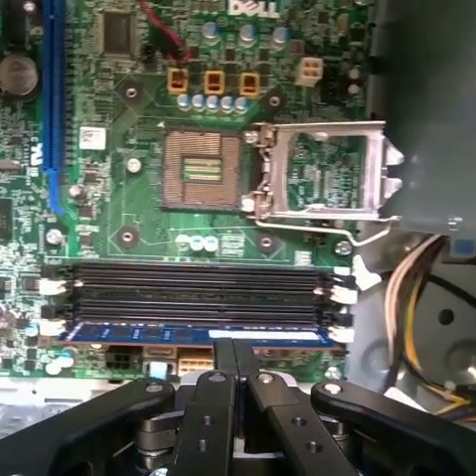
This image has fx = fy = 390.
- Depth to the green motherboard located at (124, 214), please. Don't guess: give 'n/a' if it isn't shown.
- Around 0.210 m.
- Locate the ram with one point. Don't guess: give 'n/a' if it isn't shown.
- (199, 335)
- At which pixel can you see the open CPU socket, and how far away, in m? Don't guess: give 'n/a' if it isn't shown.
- (203, 169), 0.208 m
